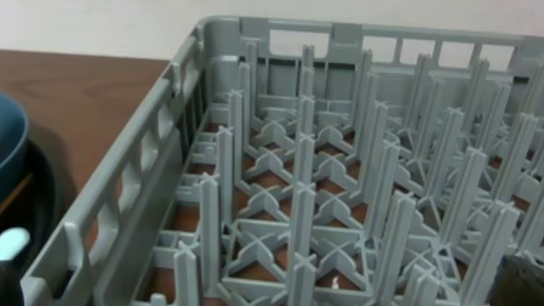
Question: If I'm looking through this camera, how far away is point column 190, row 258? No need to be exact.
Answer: About 21 centimetres from the camera.

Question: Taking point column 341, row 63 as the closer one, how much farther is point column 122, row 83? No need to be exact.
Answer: Approximately 8 centimetres.

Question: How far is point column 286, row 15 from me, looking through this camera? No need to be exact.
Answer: Looks like 56 centimetres.

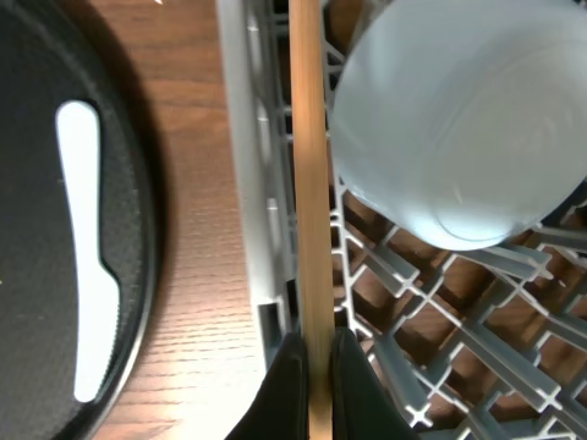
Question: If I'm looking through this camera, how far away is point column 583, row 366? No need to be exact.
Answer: About 23 centimetres from the camera.

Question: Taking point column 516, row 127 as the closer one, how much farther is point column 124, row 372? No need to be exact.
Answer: Approximately 11 centimetres.

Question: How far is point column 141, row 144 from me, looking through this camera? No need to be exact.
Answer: Looks like 24 centimetres.

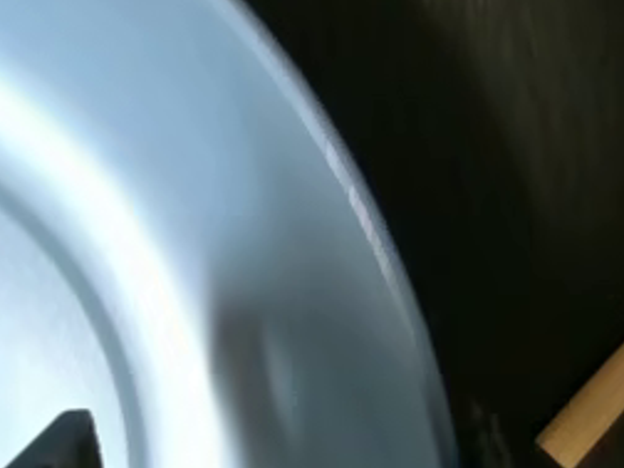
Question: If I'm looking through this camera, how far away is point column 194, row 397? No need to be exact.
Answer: About 12 centimetres from the camera.

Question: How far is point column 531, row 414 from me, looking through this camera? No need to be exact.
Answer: Looks like 13 centimetres.

